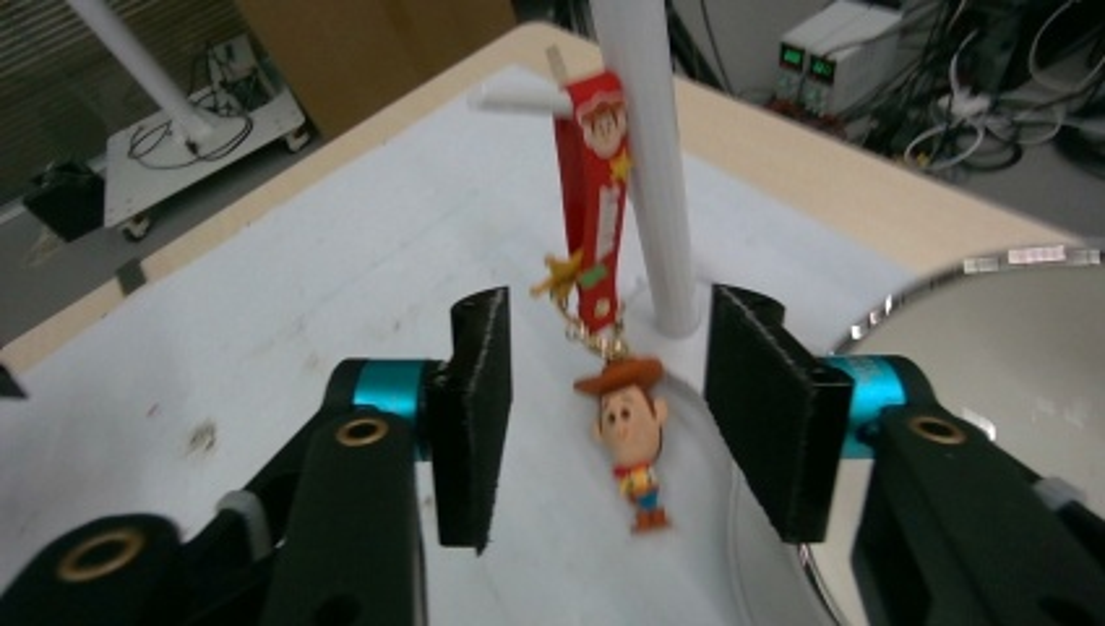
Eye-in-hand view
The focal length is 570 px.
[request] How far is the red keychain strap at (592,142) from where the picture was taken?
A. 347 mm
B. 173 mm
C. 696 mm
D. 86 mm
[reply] B
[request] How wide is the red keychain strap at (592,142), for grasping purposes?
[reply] 20 mm
